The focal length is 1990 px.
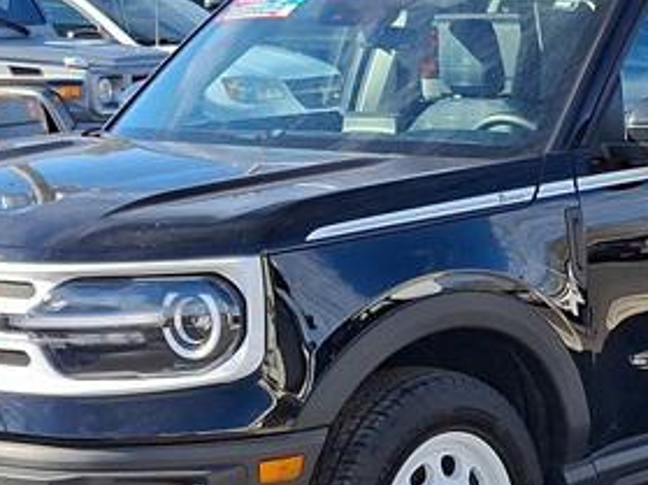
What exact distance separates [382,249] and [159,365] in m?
0.65

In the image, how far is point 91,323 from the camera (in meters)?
4.52

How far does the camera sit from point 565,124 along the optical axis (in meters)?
5.43

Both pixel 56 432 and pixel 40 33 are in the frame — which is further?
pixel 40 33

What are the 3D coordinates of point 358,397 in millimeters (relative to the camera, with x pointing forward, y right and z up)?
(4835, 85, -379)

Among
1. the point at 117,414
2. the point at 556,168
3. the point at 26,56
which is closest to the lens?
the point at 117,414

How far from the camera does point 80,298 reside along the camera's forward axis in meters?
4.54

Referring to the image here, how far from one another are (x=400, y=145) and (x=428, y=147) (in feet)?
0.31

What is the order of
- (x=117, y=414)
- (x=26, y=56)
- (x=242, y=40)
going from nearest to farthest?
1. (x=117, y=414)
2. (x=242, y=40)
3. (x=26, y=56)

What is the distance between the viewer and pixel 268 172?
5198 millimetres

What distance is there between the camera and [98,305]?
453cm

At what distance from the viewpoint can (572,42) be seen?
18.4ft

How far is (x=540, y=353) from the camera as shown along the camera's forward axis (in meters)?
5.19

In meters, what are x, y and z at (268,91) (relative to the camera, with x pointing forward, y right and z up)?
(6.04, -0.17, 0.45)

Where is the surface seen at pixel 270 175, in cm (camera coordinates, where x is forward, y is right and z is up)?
(516, -14, 17)

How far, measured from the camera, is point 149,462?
14.6ft

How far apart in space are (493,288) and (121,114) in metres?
1.74

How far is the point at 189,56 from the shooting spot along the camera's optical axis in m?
6.48

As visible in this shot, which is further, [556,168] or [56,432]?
[556,168]

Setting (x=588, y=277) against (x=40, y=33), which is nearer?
(x=588, y=277)

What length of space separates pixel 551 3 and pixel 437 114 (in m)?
0.49

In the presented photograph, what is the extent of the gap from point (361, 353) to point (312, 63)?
4.98 feet

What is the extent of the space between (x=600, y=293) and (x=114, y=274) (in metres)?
1.48
